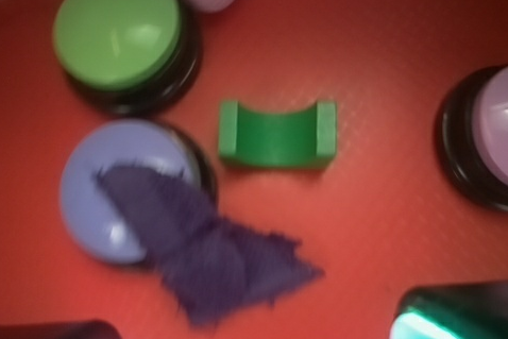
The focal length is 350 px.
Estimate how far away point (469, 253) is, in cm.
20.0
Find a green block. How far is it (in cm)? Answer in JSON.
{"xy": [276, 134], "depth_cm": 19.8}
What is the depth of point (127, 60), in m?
0.18
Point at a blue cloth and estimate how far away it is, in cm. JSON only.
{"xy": [208, 250], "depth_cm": 15.9}
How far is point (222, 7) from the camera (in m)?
0.21
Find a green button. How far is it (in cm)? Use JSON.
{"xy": [115, 28], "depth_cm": 18.3}
